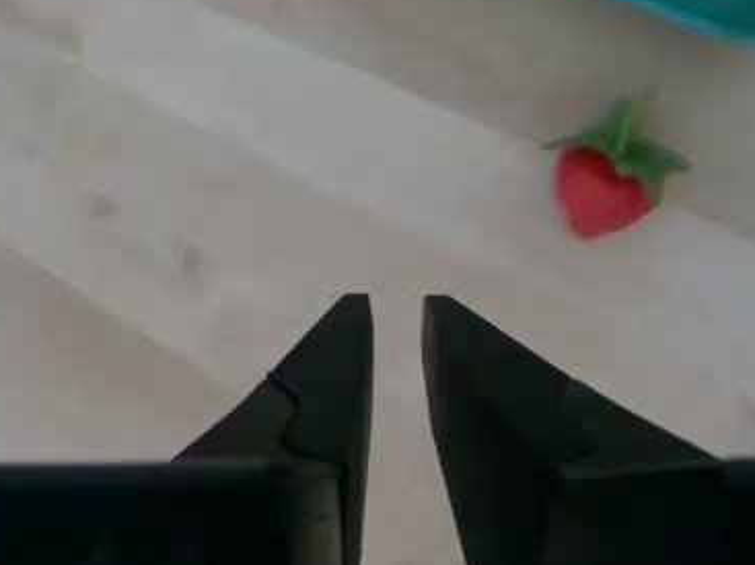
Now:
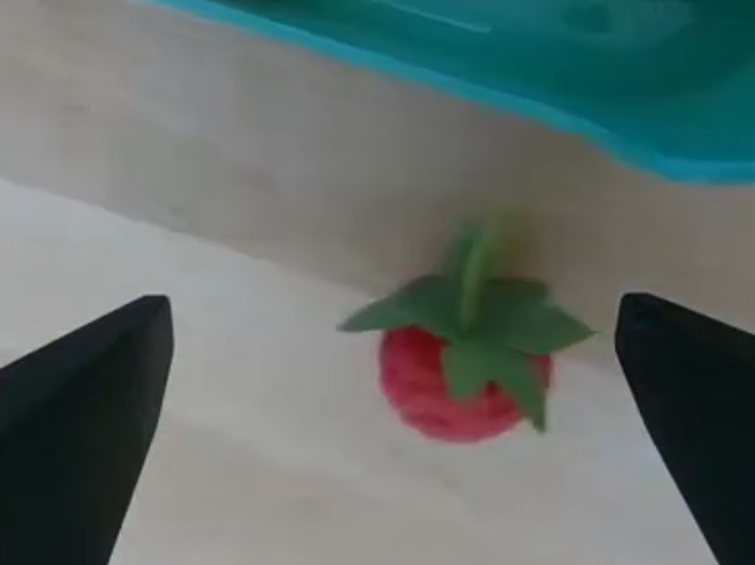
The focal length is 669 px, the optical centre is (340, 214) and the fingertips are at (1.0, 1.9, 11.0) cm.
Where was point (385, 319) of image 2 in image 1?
[568, 148]
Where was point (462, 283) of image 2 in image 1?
[620, 128]
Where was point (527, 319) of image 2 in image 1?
[652, 156]
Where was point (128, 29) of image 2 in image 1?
out of view
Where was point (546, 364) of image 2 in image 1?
[661, 183]
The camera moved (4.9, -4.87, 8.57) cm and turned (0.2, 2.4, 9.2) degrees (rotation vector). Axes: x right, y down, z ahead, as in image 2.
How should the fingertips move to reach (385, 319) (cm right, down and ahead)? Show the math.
In image 1: (568, 148)
Lens distortion: small
Corrected for the turn = (568, 148) rotated by (-0.2, -2.4, -9.2) degrees = (524, 118)
Parallax in y = 118 - 319 = -201 px
Pixels from centre = 118 - 214 = -96 px
Depth = (focal length × move down - pixels from centre × move ahead) / parallax = (669 × (-4.87) - (-96) × 8.57) / (-201) = (-3258.03 - (-822.72)) / (-201) = -2435.31 / (-201) = 12.1 cm
Right of the camera = (x - centre x) × depth / focal length = (385 - 340) × 12.1 / 669 = 0.8 cm
Down from the camera = (y - centre y) × depth / focal length = (319 - 214) × 12.1 / 669 = 1.9 cm
From the fingertips = (right, down, depth) - fingertips = (0.8, 1.9, 12.1) - (1.0, 1.9, 11.0) = (-0.2, 0.0, 1.1) cm
Would the fingertips close on that exact spot? maybe
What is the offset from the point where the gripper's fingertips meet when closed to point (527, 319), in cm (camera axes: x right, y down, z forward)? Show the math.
In image 1: (652, 156)
Lens distortion: small
Corrected for the turn = (652, 156) rotated by (-0.2, -2.4, -9.2) degrees = (606, 113)
Parallax in y = 113 - 319 = -206 px
Pixels from centre = 113 - 214 = -101 px
Depth = (focal length × move down - pixels from centre × move ahead) / parallax = (669 × (-4.87) - (-101) × 8.57) / (-206) = (-3258.03 - (-865.57)) / (-206) = -2392.46 / (-206) = 11.6 cm
Right of the camera = (x - centre x) × depth / focal length = (527 - 340) × 11.6 / 669 = 3.2 cm
Down from the camera = (y - centre y) × depth / focal length = (319 - 214) × 11.6 / 669 = 1.8 cm
From the fingertips = (right, down, depth) - fingertips = (3.2, 1.8, 11.6) - (1.0, 1.9, 11.0) = (2.2, -0.1, 0.6) cm
Would the fingertips close on that exact spot? maybe
